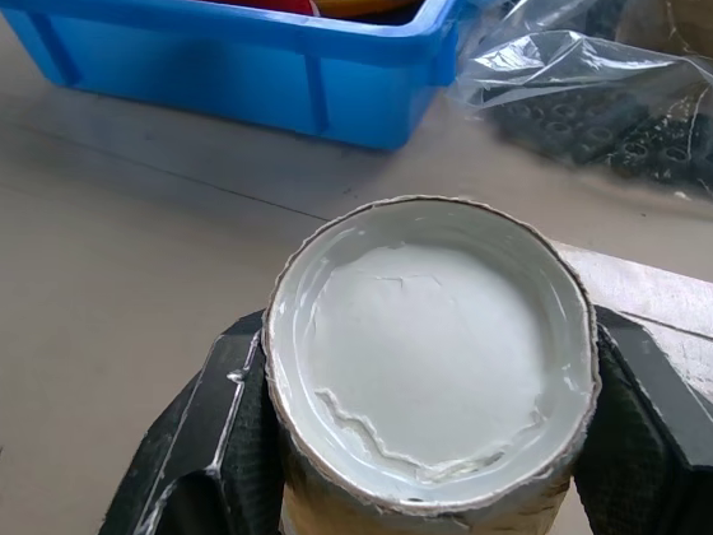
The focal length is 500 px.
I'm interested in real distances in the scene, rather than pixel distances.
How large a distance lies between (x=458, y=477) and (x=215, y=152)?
220 millimetres

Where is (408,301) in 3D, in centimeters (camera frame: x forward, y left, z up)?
(8.1, -0.8, -0.5)

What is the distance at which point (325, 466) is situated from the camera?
6.6 centimetres

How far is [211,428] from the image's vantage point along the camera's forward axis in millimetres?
64

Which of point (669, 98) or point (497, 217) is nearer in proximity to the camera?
point (497, 217)

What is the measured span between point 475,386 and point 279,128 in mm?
214

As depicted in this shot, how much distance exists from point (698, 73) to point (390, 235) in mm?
183

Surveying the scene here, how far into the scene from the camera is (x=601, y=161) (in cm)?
21.8

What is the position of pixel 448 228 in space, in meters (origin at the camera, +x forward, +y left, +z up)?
(0.087, -0.016, 0.007)

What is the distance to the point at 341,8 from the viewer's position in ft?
0.848

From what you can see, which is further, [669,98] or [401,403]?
[669,98]

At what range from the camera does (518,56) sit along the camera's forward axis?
0.661 ft

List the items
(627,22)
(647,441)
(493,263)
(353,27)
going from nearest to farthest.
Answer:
(647,441) < (493,263) < (353,27) < (627,22)

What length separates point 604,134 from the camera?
8.31 inches

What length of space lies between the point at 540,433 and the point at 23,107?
0.325m

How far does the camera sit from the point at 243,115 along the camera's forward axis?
0.819 ft

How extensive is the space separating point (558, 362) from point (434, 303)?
0.020 meters

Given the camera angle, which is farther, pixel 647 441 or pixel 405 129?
pixel 405 129

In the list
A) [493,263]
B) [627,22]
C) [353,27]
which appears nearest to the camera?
[493,263]

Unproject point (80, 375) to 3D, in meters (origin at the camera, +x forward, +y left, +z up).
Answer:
(0.172, 0.093, -0.037)

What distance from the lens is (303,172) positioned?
0.774ft

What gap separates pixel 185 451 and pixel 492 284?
2.02 inches

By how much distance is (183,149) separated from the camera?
25.3cm
